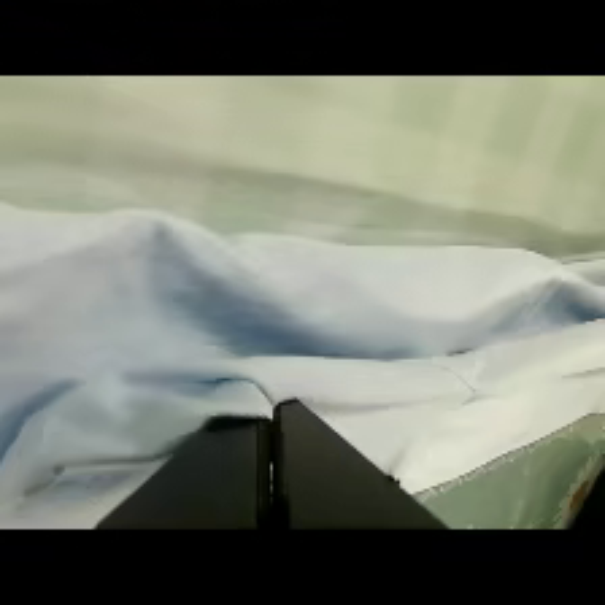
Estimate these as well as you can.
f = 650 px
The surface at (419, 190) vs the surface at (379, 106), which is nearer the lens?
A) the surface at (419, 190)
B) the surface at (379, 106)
B) the surface at (379, 106)
